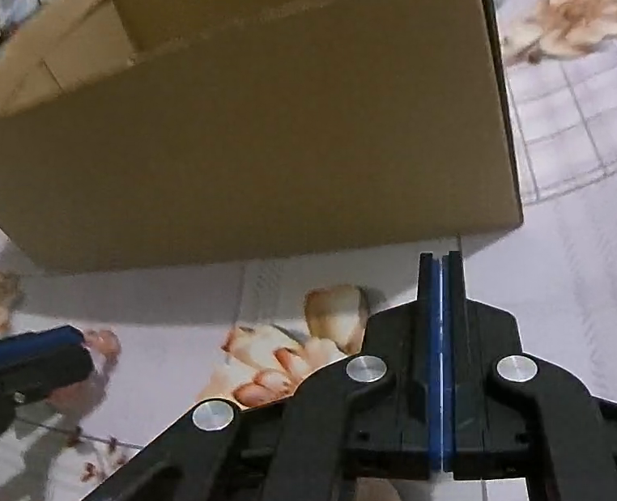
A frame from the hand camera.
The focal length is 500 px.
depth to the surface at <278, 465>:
66 mm
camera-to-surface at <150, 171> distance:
190 mm
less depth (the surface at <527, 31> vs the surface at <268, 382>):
the surface at <268, 382>
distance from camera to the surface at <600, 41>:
205 mm
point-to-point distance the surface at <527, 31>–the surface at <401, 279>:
169 mm
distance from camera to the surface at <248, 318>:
216 mm
